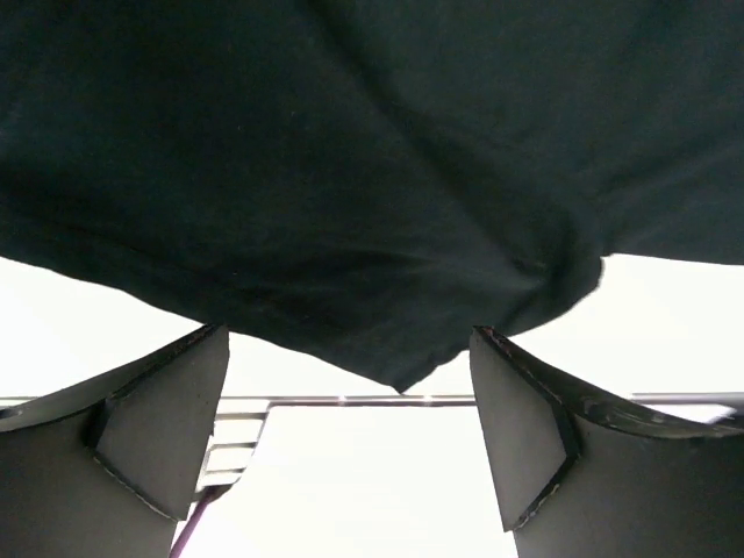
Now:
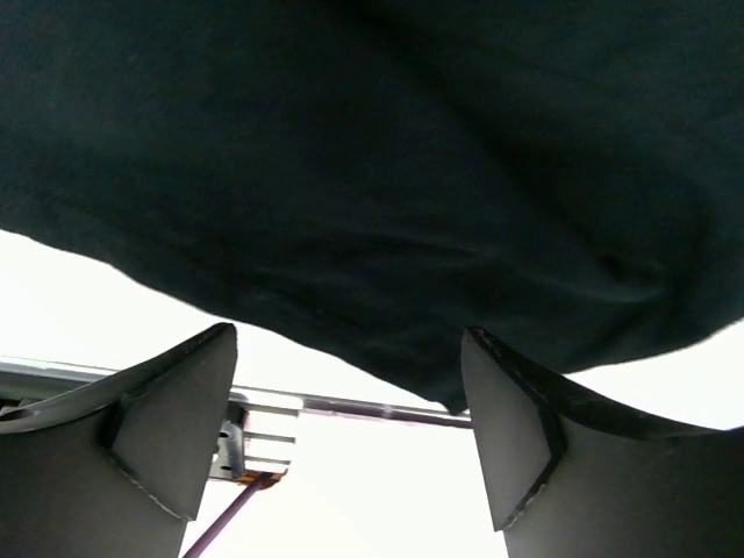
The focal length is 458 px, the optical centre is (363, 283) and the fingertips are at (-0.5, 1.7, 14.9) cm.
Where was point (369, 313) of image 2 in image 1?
[346, 315]
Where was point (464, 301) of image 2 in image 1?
[419, 300]
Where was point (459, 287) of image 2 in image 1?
[417, 289]
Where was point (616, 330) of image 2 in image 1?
[518, 311]
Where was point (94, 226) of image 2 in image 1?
[124, 256]
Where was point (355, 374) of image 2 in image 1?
[323, 370]
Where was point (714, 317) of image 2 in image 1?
[573, 295]
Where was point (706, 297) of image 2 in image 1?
[570, 282]
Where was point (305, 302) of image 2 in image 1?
[296, 311]
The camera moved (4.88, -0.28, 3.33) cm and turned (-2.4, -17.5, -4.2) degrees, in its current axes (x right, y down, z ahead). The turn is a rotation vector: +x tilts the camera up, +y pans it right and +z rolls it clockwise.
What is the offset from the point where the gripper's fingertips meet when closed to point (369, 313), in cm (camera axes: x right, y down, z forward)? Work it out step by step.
Same point in image 1: (346, 315)
Lens distortion: small
With the camera's turn undone = (346, 315) rotated by (2.4, 17.5, 4.2) degrees = (487, 300)
Parallax in x = 487 - 369 = 118 px
Pixels from centre = 487 - 363 = 124 px
Depth = (focal length * move right - pixels from centre * move ahead) / parallax = (458 * 4.88 - 124 * 3.33) / 118 = (2235.04 - 412.92) / 118 = 1822.12 / 118 = 15.4 cm
Right of the camera = (x - centre x) * depth / focal length = (369 - 363) * 15.4 / 458 = 0.2 cm
Down from the camera = (y - centre y) * depth / focal length = (313 - 283) * 15.4 / 458 = 1.0 cm
Offset = (right, down, depth) - fingertips = (0.2, 1.0, 15.4) - (-0.5, 1.7, 14.9) = (0.7, -0.7, 0.5) cm
Between the fingers? maybe
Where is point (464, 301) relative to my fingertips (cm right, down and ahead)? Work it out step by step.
Same point in image 1: (419, 300)
Lens distortion: small
With the camera's turn undone = (419, 300) rotated by (2.4, 17.5, 4.2) degrees = (570, 291)
Parallax in x = 570 - 464 = 106 px
Pixels from centre = 570 - 363 = 207 px
Depth = (focal length * move right - pixels from centre * move ahead) / parallax = (458 * 4.88 - 207 * 3.33) / 106 = (2235.04 - 689.31) / 106 = 1545.73 / 106 = 14.6 cm
Right of the camera = (x - centre x) * depth / focal length = (464 - 363) * 14.6 / 458 = 3.2 cm
Down from the camera = (y - centre y) * depth / focal length = (301 - 283) * 14.6 / 458 = 0.6 cm
Offset = (right, down, depth) - fingertips = (3.2, 0.6, 14.6) - (-0.5, 1.7, 14.9) = (3.7, -1.1, -0.3) cm
Between the fingers? maybe
